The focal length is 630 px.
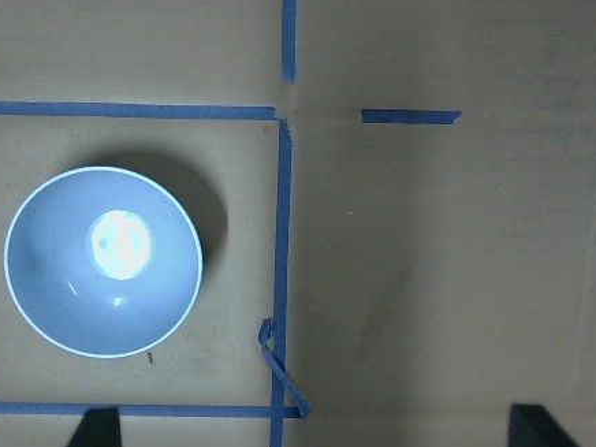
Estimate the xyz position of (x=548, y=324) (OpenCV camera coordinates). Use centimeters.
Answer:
(19.7, 7.9, 51.2)

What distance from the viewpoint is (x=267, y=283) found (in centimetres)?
49.6

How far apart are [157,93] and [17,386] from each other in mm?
261

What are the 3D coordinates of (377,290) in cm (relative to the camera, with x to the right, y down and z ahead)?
(6.2, 5.2, 50.0)

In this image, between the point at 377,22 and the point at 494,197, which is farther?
the point at 494,197

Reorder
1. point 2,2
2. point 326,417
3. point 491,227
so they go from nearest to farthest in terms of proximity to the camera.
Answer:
point 2,2 → point 491,227 → point 326,417

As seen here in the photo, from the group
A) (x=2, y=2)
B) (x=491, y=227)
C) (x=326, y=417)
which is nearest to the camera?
(x=2, y=2)

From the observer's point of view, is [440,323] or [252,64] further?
[440,323]

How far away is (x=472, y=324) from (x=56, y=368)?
33.1cm

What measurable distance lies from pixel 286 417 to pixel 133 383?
0.126 m

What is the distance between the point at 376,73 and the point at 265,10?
9.3 cm

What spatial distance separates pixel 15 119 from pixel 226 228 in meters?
0.177

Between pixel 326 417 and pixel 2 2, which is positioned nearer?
pixel 2 2

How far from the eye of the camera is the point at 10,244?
427 mm

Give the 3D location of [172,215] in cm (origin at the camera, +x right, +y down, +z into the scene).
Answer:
(-9.2, -0.6, 46.1)

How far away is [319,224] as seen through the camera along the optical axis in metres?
0.486

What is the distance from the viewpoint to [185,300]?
451 millimetres

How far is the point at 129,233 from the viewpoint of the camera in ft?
1.570

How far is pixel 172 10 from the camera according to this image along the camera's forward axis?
0.444m

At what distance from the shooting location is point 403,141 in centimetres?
47.3

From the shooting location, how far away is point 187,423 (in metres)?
0.520

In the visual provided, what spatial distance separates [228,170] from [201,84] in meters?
0.067

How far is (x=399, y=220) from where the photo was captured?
0.487 meters
